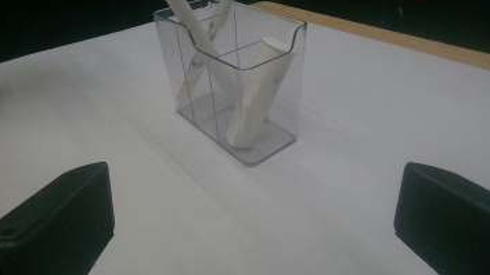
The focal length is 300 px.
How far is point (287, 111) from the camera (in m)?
0.243
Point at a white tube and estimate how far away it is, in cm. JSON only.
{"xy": [251, 112], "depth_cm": 21.9}
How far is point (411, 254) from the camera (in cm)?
18.0
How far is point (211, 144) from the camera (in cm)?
27.9
